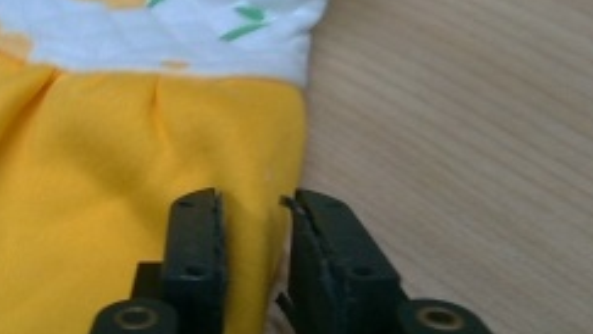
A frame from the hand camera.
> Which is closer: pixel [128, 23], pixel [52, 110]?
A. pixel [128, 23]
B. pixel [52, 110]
B. pixel [52, 110]
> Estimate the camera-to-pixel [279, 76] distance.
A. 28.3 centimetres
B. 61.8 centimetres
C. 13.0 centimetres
C. 13.0 centimetres
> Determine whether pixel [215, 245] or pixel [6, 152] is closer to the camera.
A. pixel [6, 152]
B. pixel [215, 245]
B. pixel [215, 245]
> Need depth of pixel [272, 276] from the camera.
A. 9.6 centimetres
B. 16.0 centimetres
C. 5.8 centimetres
A. 9.6 centimetres
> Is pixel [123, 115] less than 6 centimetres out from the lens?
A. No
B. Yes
A. No
